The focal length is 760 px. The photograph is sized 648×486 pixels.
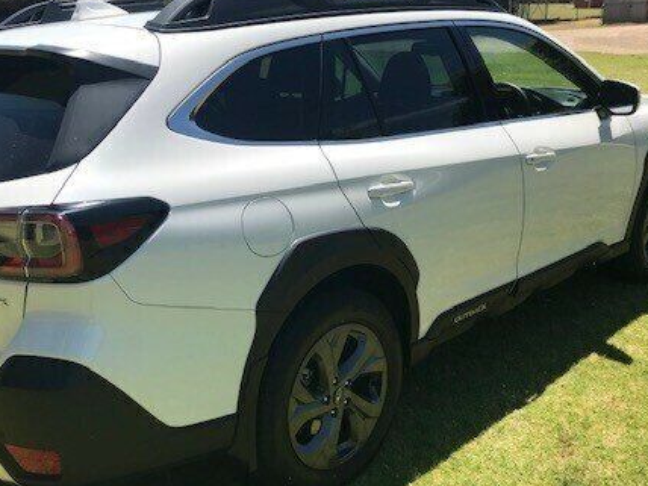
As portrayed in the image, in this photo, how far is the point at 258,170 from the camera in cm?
240

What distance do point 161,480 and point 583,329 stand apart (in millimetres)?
2519

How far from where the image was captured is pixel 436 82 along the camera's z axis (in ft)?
10.9

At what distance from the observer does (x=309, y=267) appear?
8.15 ft

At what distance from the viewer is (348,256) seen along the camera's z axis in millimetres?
2620

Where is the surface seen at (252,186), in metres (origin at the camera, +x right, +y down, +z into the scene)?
(-0.23, -0.17, 2.36)

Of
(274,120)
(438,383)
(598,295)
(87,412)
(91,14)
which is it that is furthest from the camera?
(598,295)

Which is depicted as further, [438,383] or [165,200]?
[438,383]

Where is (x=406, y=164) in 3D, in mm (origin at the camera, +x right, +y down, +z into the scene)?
(310, -298, 2889)

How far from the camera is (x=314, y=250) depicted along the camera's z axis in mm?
2500

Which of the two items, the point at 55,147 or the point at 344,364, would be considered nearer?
the point at 55,147

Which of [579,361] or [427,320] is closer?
[427,320]

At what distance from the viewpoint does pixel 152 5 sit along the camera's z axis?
3.87 metres

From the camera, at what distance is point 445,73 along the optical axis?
3357 millimetres

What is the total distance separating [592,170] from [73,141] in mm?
2728

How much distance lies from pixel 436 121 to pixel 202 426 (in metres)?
1.61

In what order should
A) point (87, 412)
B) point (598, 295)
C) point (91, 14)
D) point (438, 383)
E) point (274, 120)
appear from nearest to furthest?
point (87, 412) → point (274, 120) → point (91, 14) → point (438, 383) → point (598, 295)

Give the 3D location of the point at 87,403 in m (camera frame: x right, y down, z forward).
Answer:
(-0.65, 0.44, 2.05)

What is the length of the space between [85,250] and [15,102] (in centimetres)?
67

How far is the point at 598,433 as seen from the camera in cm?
331

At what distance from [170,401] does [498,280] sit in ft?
5.89

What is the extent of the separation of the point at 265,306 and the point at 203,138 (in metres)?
0.56

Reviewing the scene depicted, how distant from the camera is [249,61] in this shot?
8.38 feet
